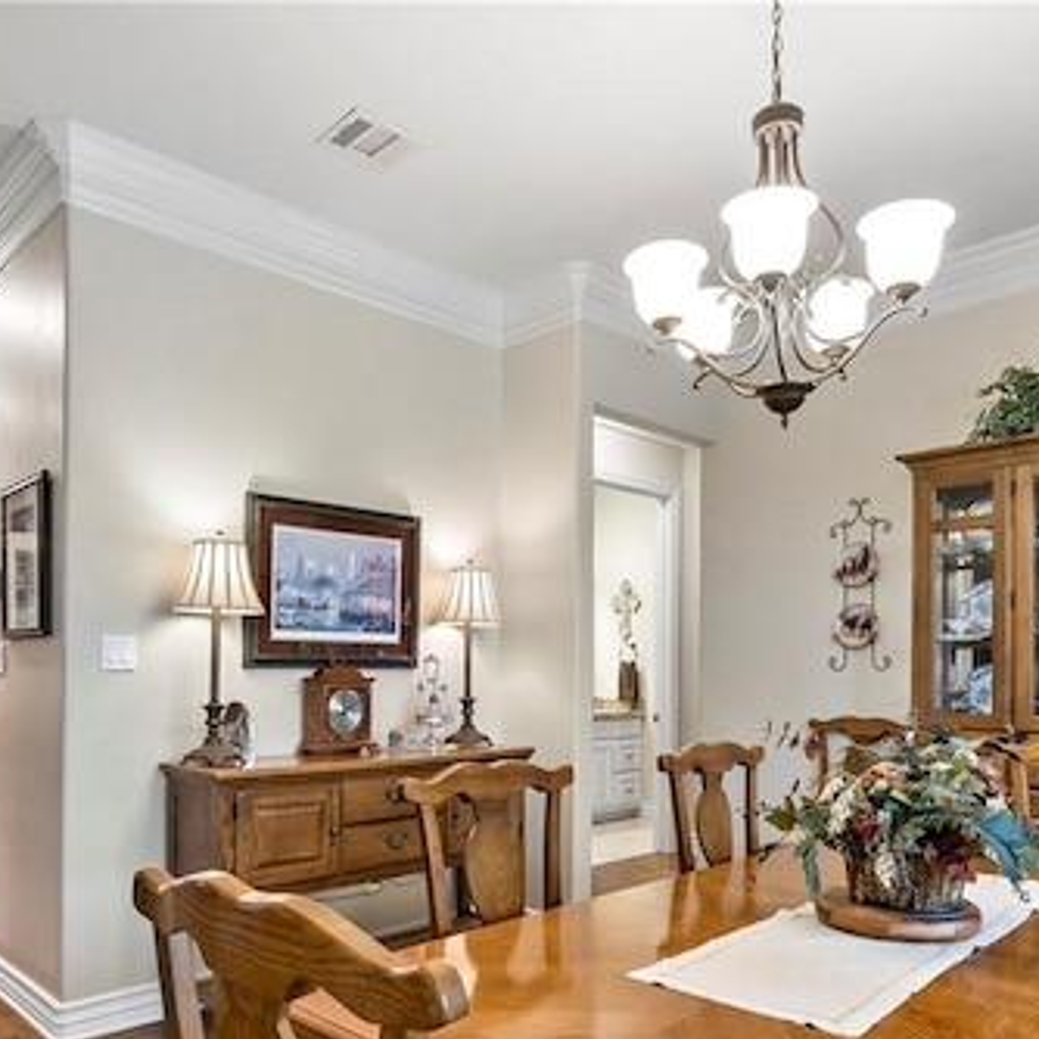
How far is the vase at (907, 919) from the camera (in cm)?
168.9
